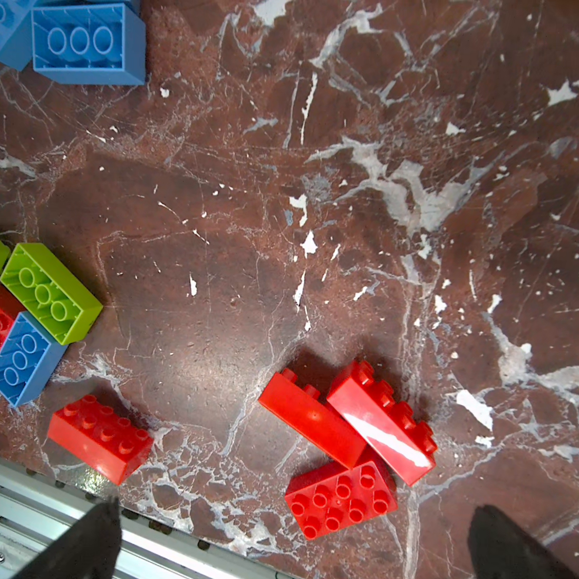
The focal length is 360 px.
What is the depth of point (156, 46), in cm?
22.0
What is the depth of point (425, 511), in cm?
22.7
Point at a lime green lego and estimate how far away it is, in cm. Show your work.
Location: (47, 289)
Opposite edges: (30, 311), (70, 272)
Size in pixels = sqrt((70 - 30)**2 + (311 - 272)**2) = 56 px
Physical size ~ 3.9 cm
Distance from the camera = focal length * physical size / size in pixels = 360 * 3.9 / 56 = 25.1 cm
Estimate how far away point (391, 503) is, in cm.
21.2
